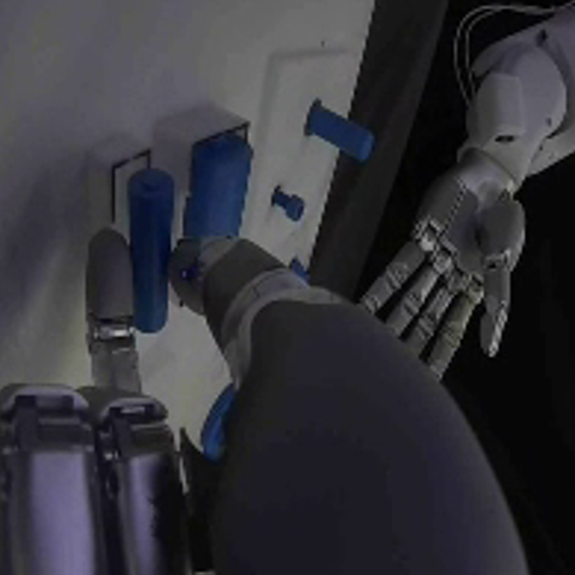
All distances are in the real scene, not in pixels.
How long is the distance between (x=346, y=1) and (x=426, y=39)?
372 millimetres

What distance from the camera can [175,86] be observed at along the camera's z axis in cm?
14.5

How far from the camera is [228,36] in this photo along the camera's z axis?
0.163m

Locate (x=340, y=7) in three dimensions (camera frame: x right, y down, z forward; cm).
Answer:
(4.3, -15.6, 25.9)

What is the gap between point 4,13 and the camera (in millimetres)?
75

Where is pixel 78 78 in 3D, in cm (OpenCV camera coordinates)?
(-6.0, -5.3, 10.4)

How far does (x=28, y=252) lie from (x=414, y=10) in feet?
1.594

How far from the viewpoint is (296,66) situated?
233 millimetres

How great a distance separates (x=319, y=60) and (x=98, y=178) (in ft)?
0.607

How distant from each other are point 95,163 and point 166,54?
43 mm

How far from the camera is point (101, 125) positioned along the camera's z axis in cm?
11.9

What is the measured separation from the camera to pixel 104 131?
0.397ft

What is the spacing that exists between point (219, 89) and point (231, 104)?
0.50 inches

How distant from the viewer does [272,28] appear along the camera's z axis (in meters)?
0.193

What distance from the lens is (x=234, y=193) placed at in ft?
0.517

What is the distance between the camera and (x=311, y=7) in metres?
0.221

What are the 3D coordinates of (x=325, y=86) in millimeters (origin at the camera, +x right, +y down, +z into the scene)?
(31, -118, 285)

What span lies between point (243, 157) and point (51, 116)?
7.5 cm
